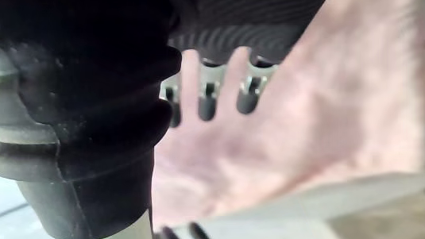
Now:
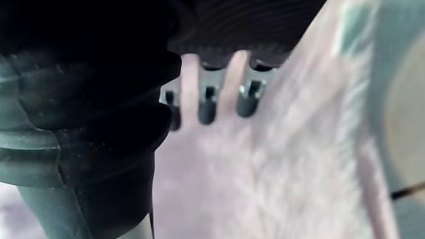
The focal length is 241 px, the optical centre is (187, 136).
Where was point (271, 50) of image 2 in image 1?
on the gripper
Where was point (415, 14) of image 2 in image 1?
out of view
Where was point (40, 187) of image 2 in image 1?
on the gripper
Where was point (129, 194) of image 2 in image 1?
on the gripper
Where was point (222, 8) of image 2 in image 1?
on the gripper
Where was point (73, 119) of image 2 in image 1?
on the gripper
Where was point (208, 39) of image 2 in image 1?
on the gripper
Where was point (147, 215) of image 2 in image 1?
on the gripper
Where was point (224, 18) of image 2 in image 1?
on the gripper
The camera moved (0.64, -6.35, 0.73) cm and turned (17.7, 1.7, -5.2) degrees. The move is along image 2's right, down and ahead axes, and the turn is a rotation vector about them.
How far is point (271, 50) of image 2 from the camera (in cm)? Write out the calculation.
Match in image 1: it moves with the camera, so can't triangulate
Estimated depth ≈ 10.1 cm
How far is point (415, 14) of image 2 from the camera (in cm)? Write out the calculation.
Match in image 1: out of view, so can't triangulate
Estimated depth ≈ 27.0 cm
